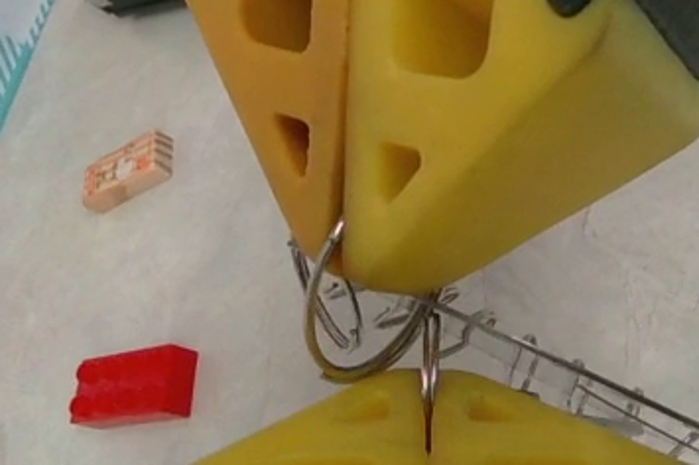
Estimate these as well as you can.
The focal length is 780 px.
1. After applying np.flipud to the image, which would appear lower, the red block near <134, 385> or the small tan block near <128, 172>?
the small tan block
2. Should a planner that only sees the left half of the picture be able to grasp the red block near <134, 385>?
yes
